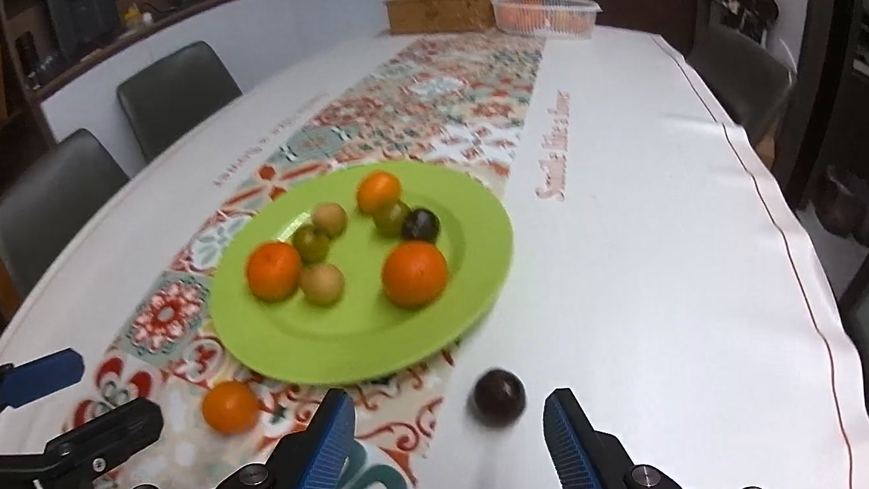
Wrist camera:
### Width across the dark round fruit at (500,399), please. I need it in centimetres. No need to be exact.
3 centimetres

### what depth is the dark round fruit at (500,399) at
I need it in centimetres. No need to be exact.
19 centimetres

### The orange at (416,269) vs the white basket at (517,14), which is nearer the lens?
The orange

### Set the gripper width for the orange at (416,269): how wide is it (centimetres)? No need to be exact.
4 centimetres

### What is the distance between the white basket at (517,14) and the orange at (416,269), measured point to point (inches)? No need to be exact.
32 inches

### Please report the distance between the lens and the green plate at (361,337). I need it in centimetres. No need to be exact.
23 centimetres

